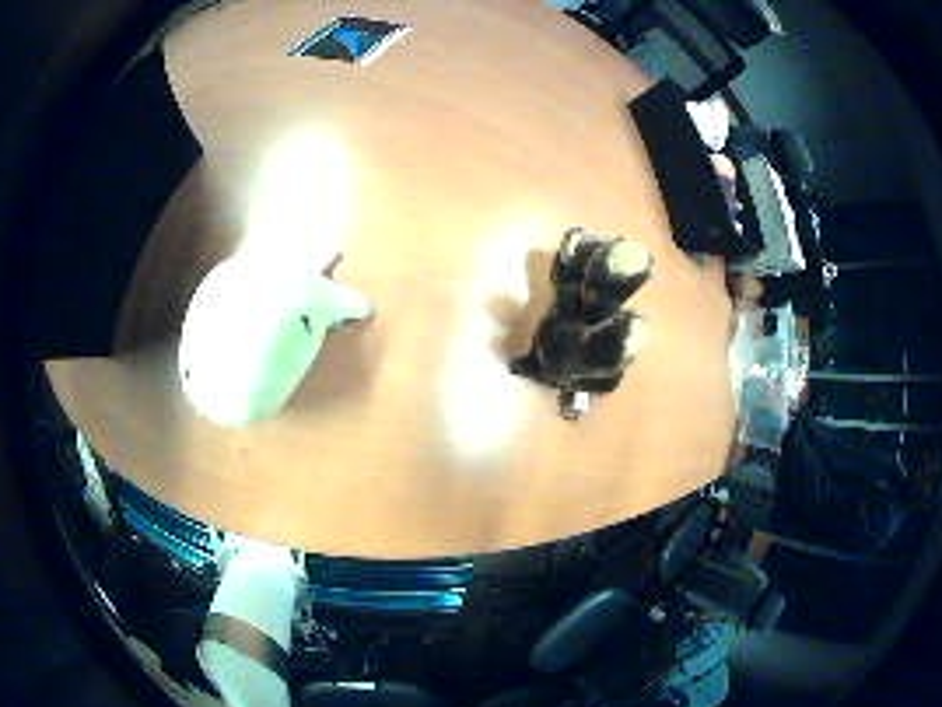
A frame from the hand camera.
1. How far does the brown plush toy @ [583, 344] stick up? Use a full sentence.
The brown plush toy @ [583, 344] rises 5.3 inches from the tabletop.
